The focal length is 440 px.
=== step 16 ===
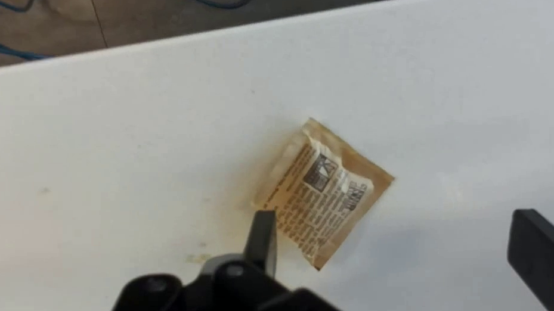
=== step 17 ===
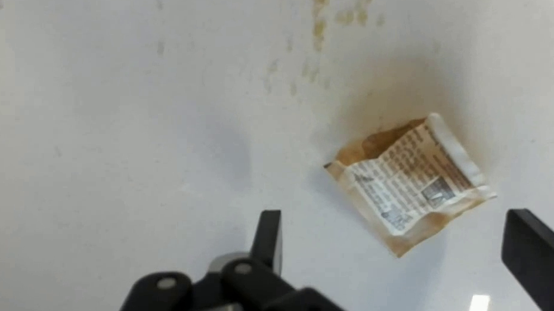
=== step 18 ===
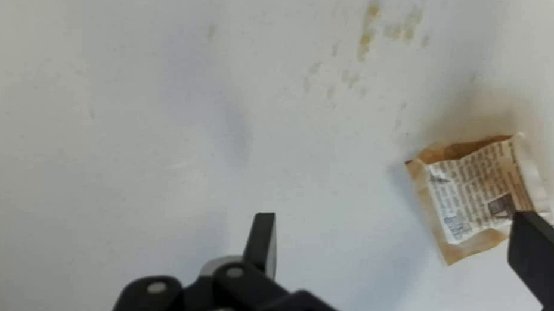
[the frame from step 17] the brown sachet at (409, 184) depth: 0.16 m.
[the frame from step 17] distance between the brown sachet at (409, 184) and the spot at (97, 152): 0.12 m.
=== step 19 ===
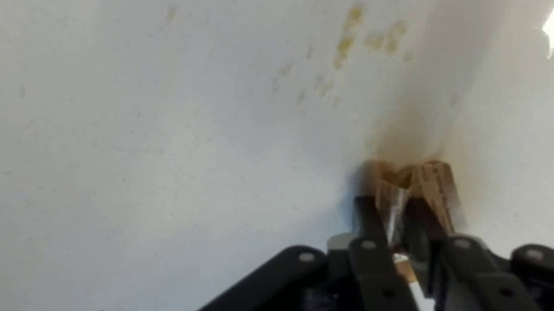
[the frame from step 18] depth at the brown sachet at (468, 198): 0.17 m.
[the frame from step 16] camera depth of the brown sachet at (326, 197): 0.19 m.
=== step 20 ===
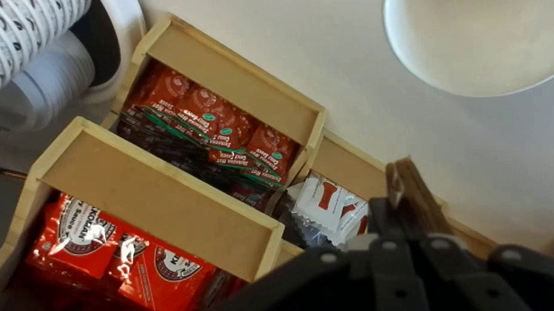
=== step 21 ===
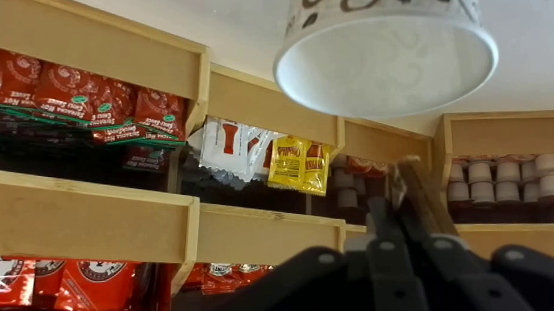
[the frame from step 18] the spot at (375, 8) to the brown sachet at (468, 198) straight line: 0.08 m.
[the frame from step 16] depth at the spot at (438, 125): 0.18 m.
